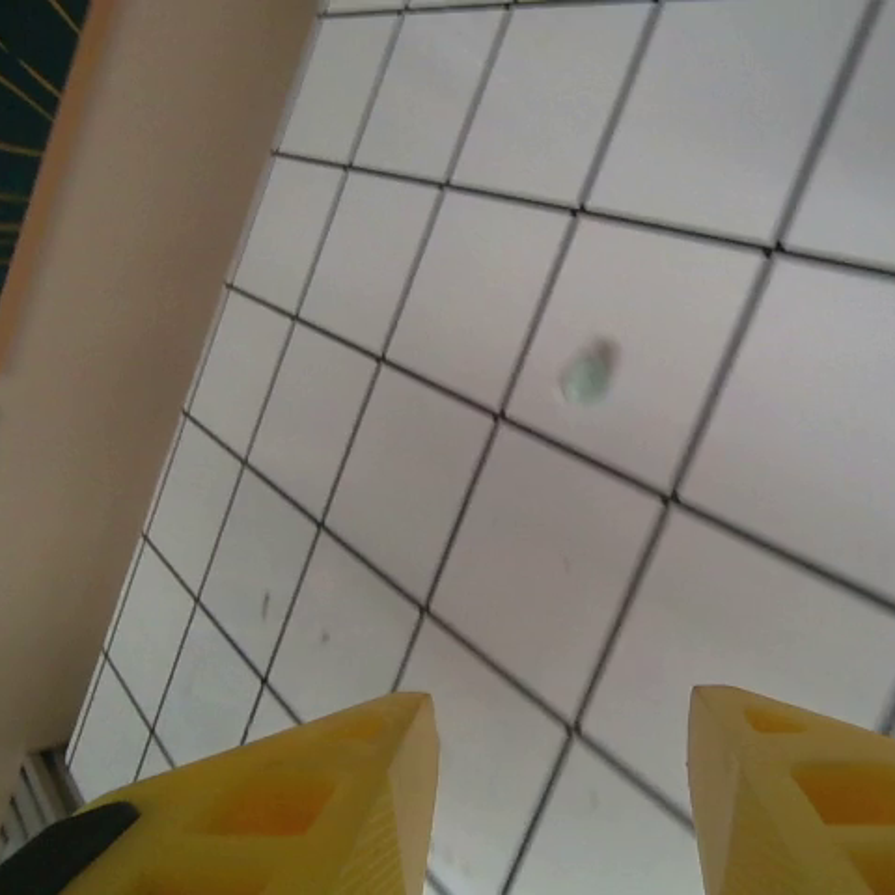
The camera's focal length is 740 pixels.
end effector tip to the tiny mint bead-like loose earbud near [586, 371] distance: 9 in.
